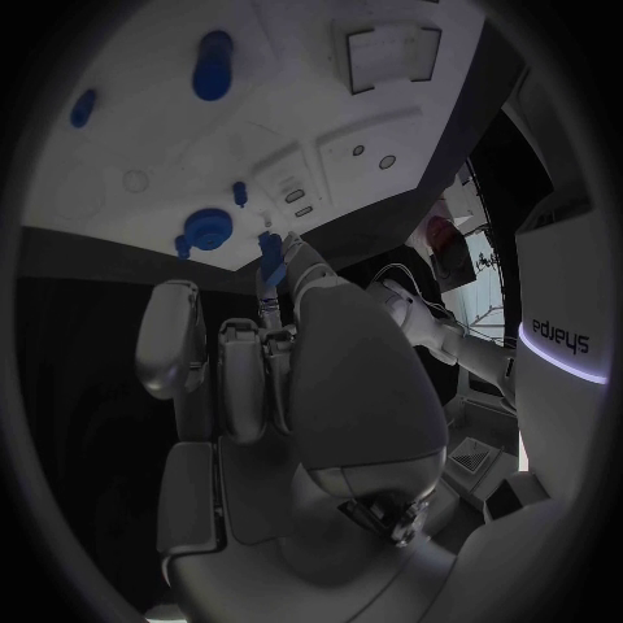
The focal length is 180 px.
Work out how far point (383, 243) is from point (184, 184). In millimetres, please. 551 mm.
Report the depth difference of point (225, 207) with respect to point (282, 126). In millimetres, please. 64 mm.
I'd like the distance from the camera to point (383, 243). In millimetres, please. 525 mm.
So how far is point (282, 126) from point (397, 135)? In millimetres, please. 121 mm.
